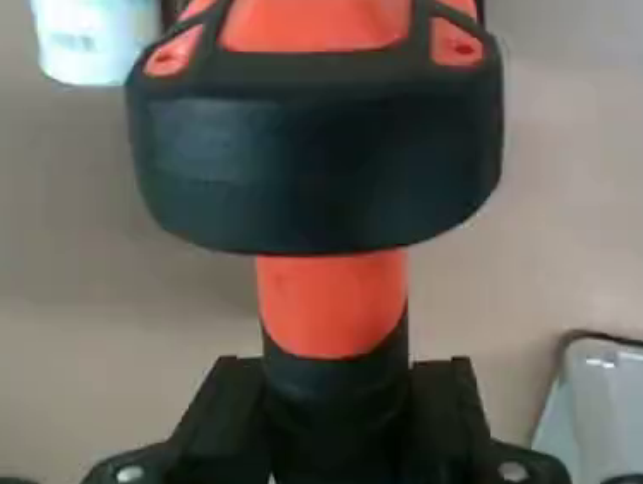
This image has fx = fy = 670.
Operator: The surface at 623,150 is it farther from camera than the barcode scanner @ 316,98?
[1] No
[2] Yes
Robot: 2
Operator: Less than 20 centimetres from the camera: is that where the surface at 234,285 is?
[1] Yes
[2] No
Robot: 2
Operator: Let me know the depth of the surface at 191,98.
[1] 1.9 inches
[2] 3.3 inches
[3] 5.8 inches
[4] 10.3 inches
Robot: 2
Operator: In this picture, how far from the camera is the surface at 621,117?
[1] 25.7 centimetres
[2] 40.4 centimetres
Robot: 1
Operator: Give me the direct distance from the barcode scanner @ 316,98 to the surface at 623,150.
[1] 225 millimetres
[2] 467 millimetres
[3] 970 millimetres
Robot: 1
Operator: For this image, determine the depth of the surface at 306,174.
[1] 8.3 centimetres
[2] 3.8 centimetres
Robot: 1
